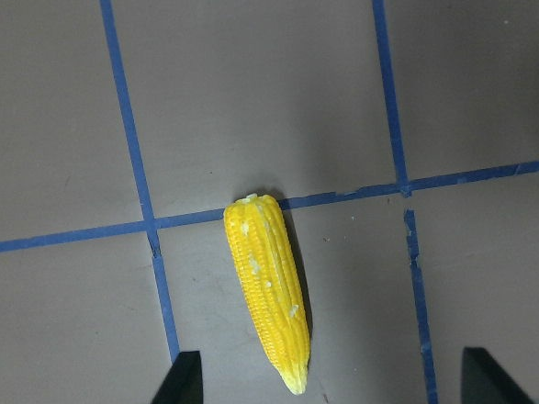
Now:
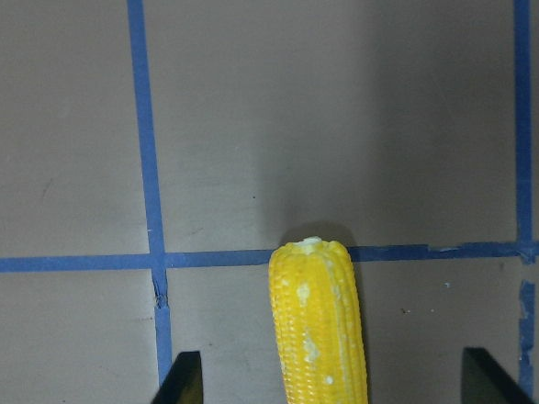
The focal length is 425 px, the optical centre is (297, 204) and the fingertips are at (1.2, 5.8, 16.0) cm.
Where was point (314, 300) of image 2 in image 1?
[252, 232]
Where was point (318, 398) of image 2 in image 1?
[264, 297]
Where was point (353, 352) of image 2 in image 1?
[284, 265]
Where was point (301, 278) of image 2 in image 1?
[242, 219]
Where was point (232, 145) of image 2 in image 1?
[192, 138]
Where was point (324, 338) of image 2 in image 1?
[262, 257]
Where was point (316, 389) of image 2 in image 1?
[261, 292]
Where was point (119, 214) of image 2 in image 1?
[119, 195]
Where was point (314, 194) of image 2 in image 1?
[252, 165]
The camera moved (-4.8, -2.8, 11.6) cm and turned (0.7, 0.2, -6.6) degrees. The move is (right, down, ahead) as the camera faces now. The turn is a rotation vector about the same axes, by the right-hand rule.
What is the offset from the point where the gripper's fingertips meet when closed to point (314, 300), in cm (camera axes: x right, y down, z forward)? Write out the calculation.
Same point in image 1: (252, 232)
Lens distortion: small
Without the rotation = (252, 232) rotated by (-0.7, -0.2, 6.6) degrees = (247, 232)
Disparity in y = 232 - 300 = -68 px
Pixels from centre = 232 - 204 = 28 px
Depth = (focal length * move down - pixels from centre * move ahead) / disparity = (425 * (-2.8) - 28 * 11.6) / (-68) = (-1190 - 324.8) / (-68) = -1514.8 / (-68) = 22.3 cm
Right of the camera = (x - centre x) * depth / focal length = (314 - 297) * 22.3 / 425 = 0.9 cm
Down from the camera = (y - centre y) * depth / focal length = (300 - 204) * 22.3 / 425 = 5.0 cm
Offset = (right, down, depth) - fingertips = (0.9, 5.0, 22.3) - (1.2, 5.8, 16.0) = (-0.3, -0.8, 6.3) cm
Between the fingers? no
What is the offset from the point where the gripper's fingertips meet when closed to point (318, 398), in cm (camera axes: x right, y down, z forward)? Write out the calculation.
Same point in image 1: (264, 297)
Lens distortion: small
Without the rotation = (264, 297) rotated by (-0.7, -0.2, 6.6) degrees = (252, 298)
Disparity in y = 298 - 398 = -100 px
Pixels from centre = 298 - 204 = 94 px
Depth = (focal length * move down - pixels from centre * move ahead) / disparity = (425 * (-2.8) - 94 * 11.6) / (-100) = (-1190 - 1090.4) / (-100) = -2280.4 / (-100) = 22.8 cm
Right of the camera = (x - centre x) * depth / focal length = (318 - 297) * 22.8 / 425 = 1.1 cm
Down from the camera = (y - centre y) * depth / focal length = (398 - 204) * 22.8 / 425 = 10.4 cm
Offset = (right, down, depth) - fingertips = (1.1, 10.4, 22.8) - (1.2, 5.8, 16.0) = (-0.1, 4.6, 6.8) cm
Between the fingers? no
